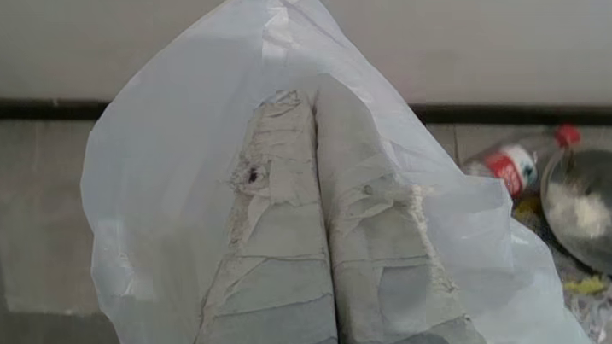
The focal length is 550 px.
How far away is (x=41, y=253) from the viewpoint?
73.6 centimetres

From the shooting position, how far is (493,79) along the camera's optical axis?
2.452ft

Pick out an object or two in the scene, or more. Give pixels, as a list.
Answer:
- trash bag [167,172]

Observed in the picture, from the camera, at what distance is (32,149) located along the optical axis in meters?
0.794

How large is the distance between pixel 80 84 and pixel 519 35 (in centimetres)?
57.3

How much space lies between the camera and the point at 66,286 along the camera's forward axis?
72.1 cm

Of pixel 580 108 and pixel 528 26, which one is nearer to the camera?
pixel 528 26

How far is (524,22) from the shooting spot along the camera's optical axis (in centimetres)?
63.4

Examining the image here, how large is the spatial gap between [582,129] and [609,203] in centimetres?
16.3

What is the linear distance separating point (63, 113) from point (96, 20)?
24.9 centimetres

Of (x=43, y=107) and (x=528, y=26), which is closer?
(x=528, y=26)

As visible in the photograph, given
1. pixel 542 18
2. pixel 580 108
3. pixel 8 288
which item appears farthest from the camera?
pixel 580 108

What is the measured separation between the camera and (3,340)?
0.692 meters

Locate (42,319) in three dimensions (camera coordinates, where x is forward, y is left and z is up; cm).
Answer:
(70.3, 34.6, -19.3)

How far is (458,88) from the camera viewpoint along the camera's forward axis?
76.5cm

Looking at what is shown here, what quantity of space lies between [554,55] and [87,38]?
57.3 cm

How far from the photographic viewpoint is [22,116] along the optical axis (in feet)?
2.658

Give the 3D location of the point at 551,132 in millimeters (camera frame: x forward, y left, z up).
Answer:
(826, -353, 58)
